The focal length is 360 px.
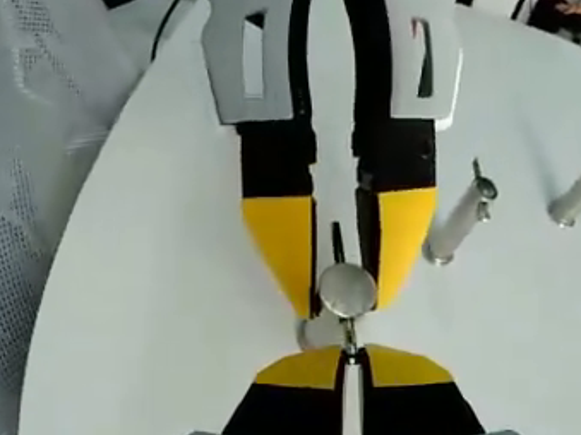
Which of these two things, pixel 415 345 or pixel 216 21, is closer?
pixel 216 21

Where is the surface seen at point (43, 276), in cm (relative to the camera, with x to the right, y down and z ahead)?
(-16.2, 4.1, 19.6)

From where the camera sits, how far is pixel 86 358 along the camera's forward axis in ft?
0.492

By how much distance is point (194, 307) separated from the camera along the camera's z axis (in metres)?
0.171

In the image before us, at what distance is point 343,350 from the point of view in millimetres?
112

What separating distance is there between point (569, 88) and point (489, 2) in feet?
5.715

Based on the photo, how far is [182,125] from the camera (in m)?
0.241

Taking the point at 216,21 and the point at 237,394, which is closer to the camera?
the point at 216,21

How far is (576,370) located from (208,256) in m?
0.224

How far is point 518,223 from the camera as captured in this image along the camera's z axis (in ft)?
0.696

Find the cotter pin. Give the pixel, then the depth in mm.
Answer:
(348, 355), 112 mm

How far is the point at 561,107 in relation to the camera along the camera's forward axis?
30.5cm

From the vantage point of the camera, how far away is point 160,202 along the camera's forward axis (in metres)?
0.204

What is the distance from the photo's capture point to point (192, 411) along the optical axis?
0.143 meters

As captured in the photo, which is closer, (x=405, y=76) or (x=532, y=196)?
(x=405, y=76)

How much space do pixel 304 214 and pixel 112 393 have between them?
5.04 inches

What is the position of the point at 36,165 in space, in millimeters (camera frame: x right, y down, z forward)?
(-174, -31, 202)

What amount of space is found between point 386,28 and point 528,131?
25.4 centimetres
